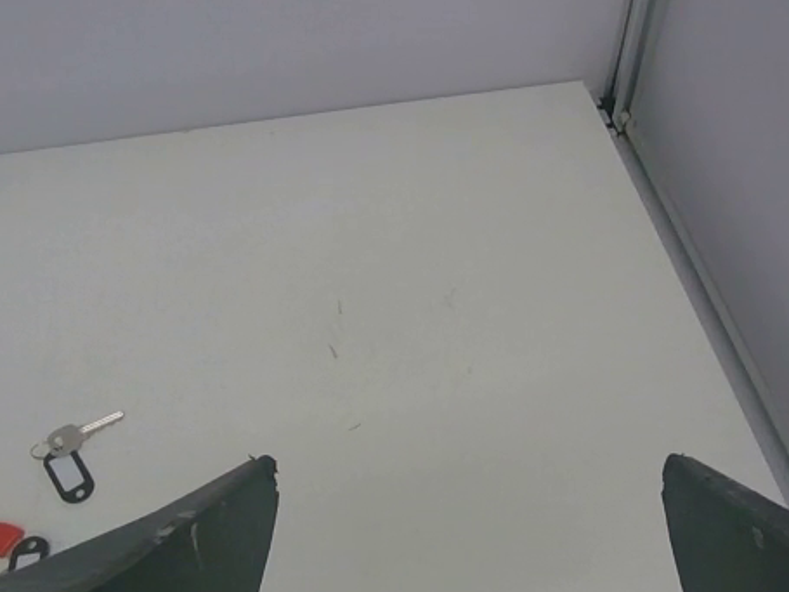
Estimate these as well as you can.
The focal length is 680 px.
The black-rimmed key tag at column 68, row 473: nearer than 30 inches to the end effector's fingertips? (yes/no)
Yes.

